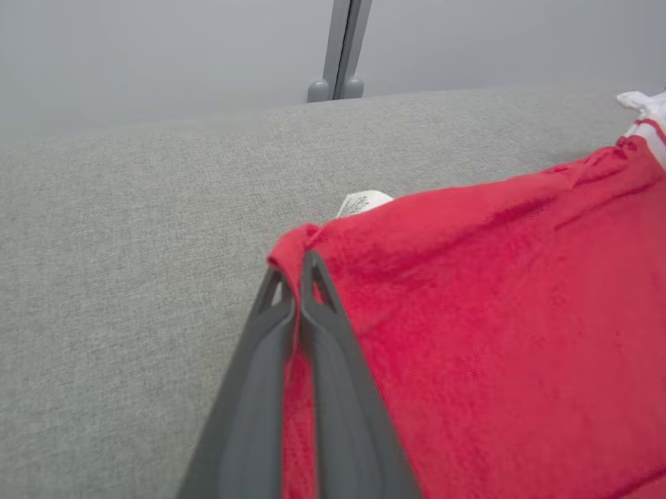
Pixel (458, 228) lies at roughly 0.19 m from the camera.
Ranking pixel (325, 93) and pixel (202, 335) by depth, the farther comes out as pixel (325, 93).
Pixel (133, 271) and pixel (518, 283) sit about 0.22 m from each other.
